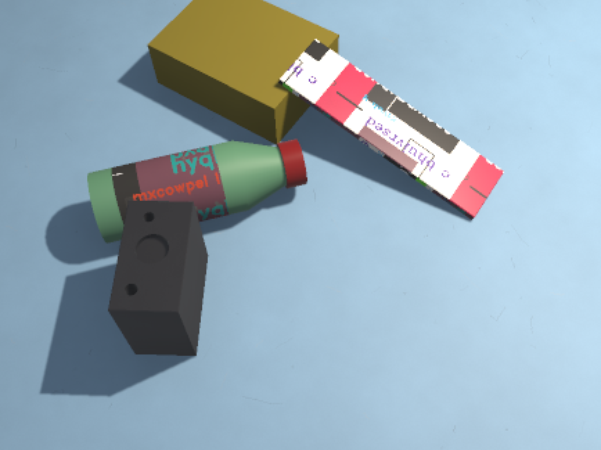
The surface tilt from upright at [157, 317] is 1°.
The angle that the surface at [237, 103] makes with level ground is 90°.
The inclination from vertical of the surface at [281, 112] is 0°.
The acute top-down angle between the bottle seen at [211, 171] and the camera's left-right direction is 15°.
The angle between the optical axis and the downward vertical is 32°.
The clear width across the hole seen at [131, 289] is 0.007 m.
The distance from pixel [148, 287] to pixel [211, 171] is 0.094 m.
